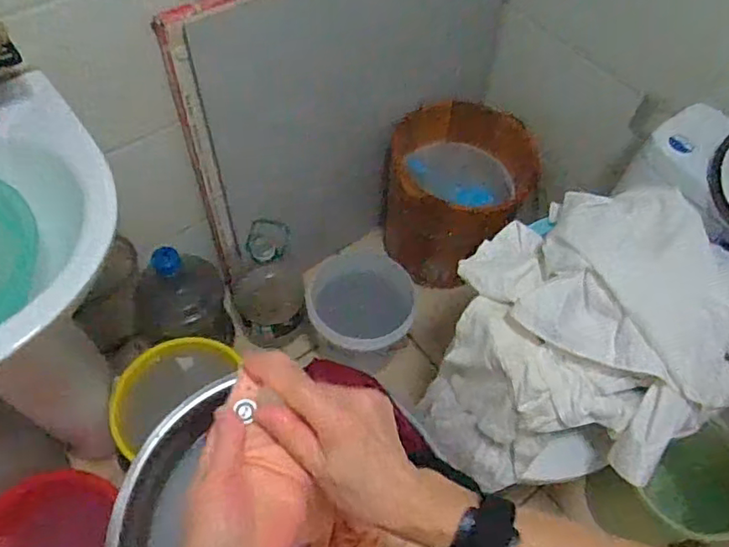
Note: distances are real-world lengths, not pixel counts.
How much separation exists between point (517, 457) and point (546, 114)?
3.212 feet

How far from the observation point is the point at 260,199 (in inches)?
54.34

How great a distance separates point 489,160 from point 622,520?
0.918 metres

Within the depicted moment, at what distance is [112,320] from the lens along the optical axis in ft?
4.155

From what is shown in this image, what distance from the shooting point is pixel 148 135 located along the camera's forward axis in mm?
1232

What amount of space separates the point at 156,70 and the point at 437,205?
726 millimetres

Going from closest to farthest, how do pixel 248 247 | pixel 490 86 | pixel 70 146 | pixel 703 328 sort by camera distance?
1. pixel 70 146
2. pixel 703 328
3. pixel 248 247
4. pixel 490 86

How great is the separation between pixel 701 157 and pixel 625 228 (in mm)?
234

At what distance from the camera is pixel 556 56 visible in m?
1.520

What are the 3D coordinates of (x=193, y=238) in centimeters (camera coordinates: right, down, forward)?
(-41.0, -8.3, 136.7)

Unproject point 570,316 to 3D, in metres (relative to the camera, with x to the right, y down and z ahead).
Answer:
(0.337, 0.072, 0.960)

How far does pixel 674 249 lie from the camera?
942 mm

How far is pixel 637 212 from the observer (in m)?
0.971

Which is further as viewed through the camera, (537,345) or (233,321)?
(233,321)

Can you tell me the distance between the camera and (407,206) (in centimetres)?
154.2

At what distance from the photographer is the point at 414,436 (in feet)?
2.730

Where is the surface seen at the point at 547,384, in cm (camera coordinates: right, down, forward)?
(28.5, 17.4, 90.7)

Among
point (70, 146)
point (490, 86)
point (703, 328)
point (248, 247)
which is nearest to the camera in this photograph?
point (70, 146)

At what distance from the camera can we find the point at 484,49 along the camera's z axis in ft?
5.395

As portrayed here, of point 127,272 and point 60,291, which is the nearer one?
point 60,291

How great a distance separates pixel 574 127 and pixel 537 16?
300mm

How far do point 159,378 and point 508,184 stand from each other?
1.008 metres

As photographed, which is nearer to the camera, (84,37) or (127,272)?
(84,37)
